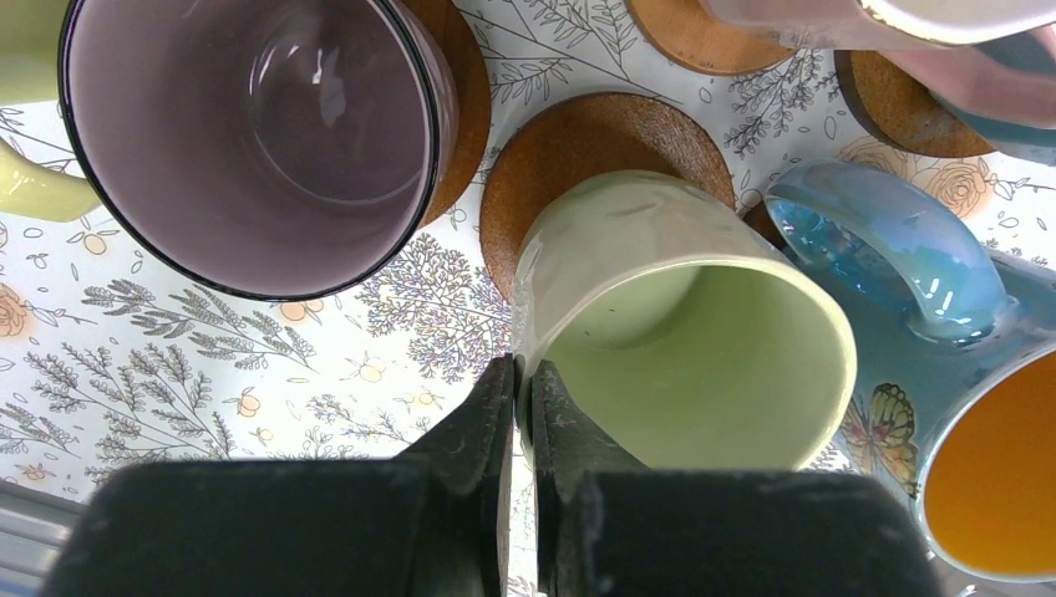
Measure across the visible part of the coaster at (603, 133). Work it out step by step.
Real size ≈ 9.8 cm
Edge pixels: (480, 224), (704, 131)
Size in the image = √((704 − 480)² + (224 − 131)²) = 243 px
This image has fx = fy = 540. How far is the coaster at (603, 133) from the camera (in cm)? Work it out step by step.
Distance from the camera = focal length × real size ÷ size in the image = 540 × 9.8 ÷ 243 = 21.8 cm
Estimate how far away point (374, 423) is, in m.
0.278
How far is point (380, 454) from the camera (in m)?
0.286
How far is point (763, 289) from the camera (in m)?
0.169
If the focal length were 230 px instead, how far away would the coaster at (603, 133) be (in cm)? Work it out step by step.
Distance from the camera = focal length × real size ÷ size in the image = 230 × 9.8 ÷ 243 = 9.3 cm
